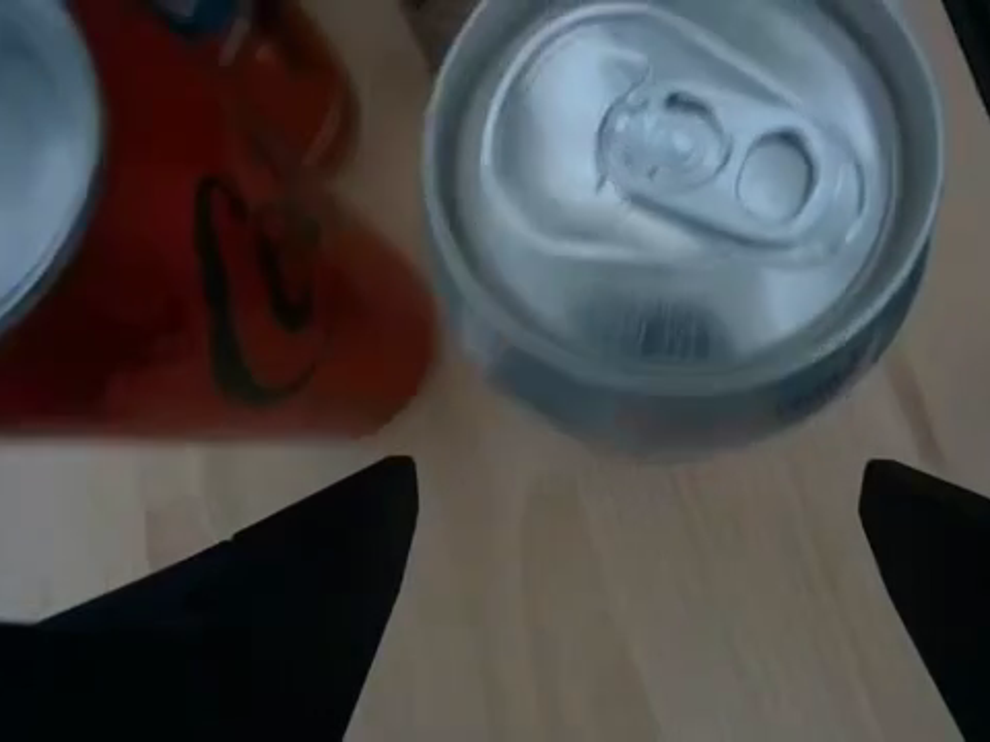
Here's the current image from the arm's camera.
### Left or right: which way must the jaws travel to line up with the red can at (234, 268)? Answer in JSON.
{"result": "left"}

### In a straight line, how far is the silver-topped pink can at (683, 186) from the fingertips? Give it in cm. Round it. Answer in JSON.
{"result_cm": 5}

